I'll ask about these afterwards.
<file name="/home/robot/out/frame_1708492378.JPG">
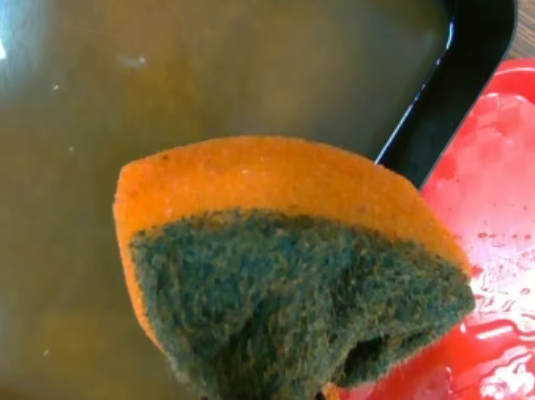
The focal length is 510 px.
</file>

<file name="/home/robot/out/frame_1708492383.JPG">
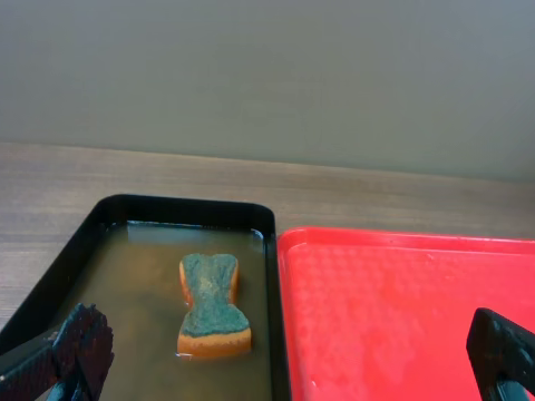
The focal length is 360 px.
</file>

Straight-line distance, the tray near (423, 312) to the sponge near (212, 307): 20.3cm.
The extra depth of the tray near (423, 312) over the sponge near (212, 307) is 5.9cm.
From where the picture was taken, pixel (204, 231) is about 40.9cm away.
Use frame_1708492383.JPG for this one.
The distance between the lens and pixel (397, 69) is 55.7cm.
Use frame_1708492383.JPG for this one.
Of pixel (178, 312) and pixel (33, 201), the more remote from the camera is pixel (33, 201).
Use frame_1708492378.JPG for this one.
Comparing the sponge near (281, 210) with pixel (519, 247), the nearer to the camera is the sponge near (281, 210).
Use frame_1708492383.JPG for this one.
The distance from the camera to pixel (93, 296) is 31.5cm.
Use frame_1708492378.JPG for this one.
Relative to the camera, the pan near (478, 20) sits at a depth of 20.4cm.
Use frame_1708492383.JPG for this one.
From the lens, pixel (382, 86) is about 56.8cm away.
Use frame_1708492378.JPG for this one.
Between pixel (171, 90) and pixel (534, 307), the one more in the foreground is pixel (171, 90).
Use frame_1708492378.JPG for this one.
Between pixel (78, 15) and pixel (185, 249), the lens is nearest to pixel (185, 249).
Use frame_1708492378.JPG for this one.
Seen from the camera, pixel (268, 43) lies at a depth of 20.9cm.
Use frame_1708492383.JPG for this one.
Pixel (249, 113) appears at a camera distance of 57.3cm.
